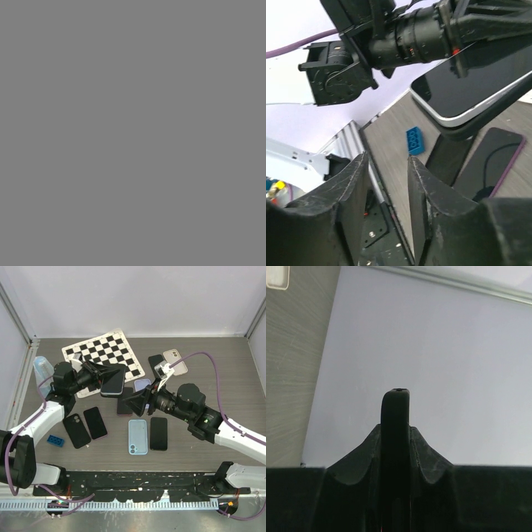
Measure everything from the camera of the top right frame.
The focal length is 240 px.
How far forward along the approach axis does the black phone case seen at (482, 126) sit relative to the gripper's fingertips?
0.023 metres
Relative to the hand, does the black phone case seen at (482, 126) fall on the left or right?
Right
